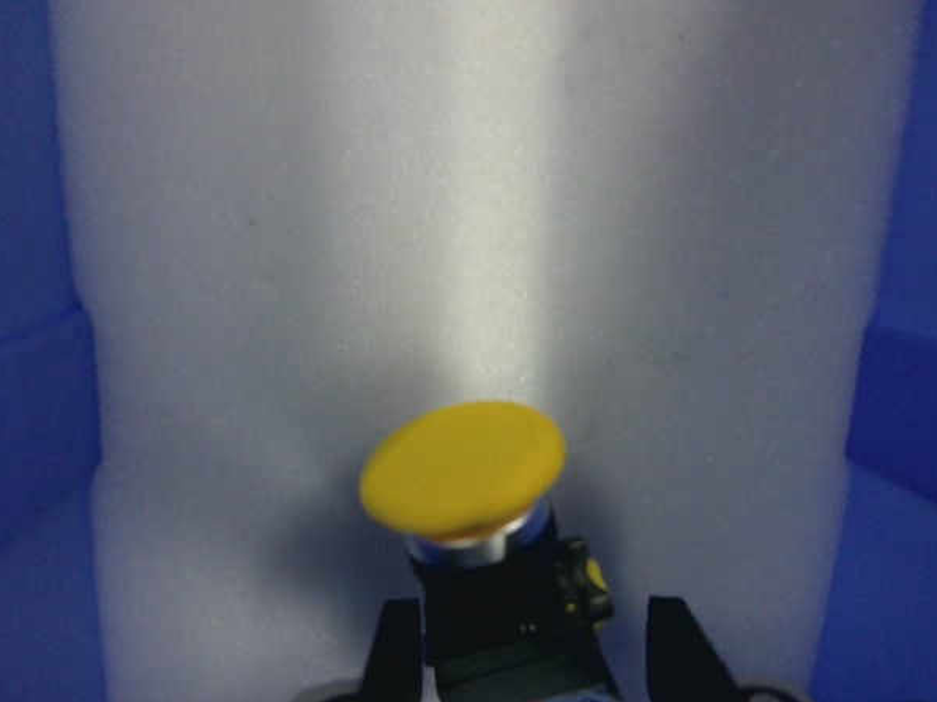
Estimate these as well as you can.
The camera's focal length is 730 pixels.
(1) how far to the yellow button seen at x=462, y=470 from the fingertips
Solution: About 1.8 inches straight-line.
